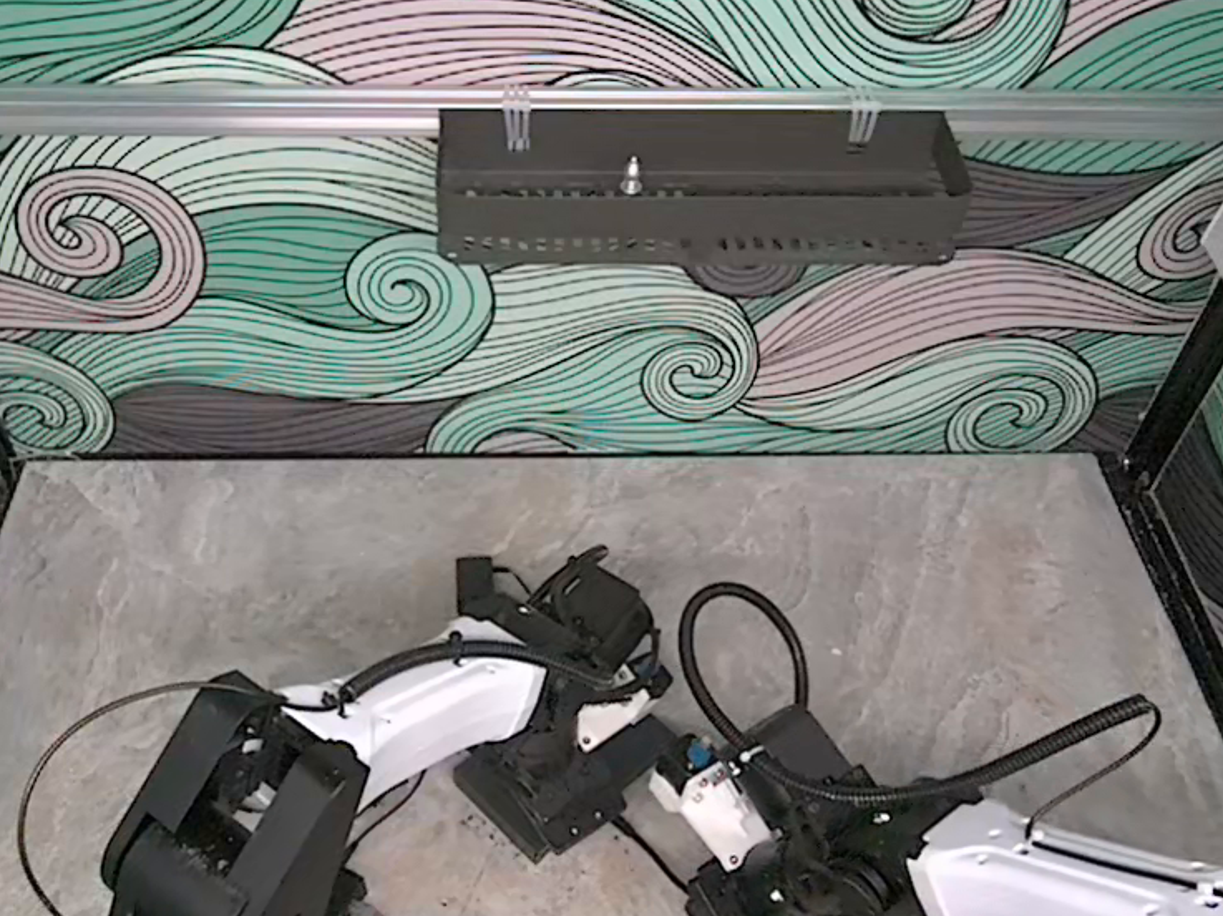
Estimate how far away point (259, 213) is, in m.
1.07
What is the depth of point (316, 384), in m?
1.25
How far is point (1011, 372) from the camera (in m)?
1.23
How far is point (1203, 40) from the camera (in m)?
0.96
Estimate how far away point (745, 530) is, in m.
1.20
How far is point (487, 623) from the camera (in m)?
0.72
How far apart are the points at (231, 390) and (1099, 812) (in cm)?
90.4
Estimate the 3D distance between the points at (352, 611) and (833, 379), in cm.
54.1
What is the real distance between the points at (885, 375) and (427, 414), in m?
0.47
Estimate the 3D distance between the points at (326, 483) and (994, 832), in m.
0.79
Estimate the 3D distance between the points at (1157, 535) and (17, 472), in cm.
119.3
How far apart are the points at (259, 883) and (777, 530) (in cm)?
77.2
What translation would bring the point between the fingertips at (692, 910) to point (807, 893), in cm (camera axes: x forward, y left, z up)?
-15.7, -4.8, 5.6
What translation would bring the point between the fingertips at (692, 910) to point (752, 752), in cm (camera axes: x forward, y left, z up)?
-18.1, -1.0, 14.6
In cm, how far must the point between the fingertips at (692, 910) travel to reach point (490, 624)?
32.1
